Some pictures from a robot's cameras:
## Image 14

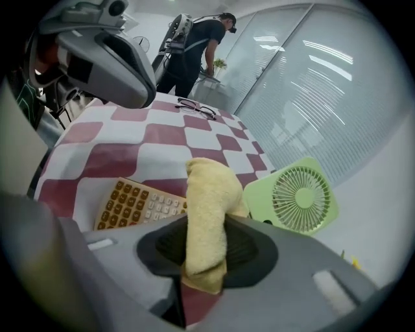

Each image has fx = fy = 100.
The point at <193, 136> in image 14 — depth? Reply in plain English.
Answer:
The point at <193, 136> in image 14 lies at roughly 0.224 m from the camera.
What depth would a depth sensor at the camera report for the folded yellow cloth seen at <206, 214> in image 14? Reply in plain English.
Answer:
The z-distance from the camera to the folded yellow cloth seen at <206, 214> in image 14 is 0.089 m.
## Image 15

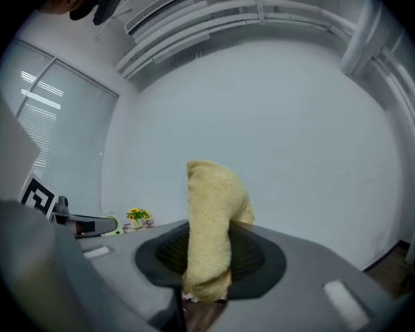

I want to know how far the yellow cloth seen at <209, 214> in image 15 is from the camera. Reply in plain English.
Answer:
The distance between the lens and the yellow cloth seen at <209, 214> in image 15 is 0.092 m.
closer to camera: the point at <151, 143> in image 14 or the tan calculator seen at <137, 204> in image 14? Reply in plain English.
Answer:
The point at <151, 143> in image 14 and the tan calculator seen at <137, 204> in image 14 differ in depth, and the closer of them is the tan calculator seen at <137, 204> in image 14.
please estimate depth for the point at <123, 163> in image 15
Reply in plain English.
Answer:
The point at <123, 163> in image 15 sits 1.115 m from the camera.
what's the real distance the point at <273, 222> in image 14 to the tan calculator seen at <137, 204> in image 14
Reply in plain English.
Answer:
From the point at <273, 222> in image 14 to the tan calculator seen at <137, 204> in image 14 it is 0.197 m.
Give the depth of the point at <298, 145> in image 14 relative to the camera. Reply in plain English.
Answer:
The distance between the camera and the point at <298, 145> in image 14 comes out to 0.489 m.
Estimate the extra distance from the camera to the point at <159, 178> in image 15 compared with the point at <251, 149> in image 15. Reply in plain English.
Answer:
Along the optical axis, the point at <159, 178> in image 15 lies beyond the point at <251, 149> in image 15 by 0.230 m.
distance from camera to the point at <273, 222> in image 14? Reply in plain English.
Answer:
As far as I can tell, the point at <273, 222> in image 14 is 0.130 m from the camera.
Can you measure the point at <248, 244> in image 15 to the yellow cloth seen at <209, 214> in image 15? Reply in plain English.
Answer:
The vector from the point at <248, 244> in image 15 to the yellow cloth seen at <209, 214> in image 15 has a length of 0.043 m.
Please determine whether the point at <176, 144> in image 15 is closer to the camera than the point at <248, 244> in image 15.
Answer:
No
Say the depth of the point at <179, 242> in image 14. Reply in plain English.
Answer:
From where the picture was taken, the point at <179, 242> in image 14 is about 0.076 m away.
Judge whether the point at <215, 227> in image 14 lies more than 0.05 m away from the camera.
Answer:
Yes
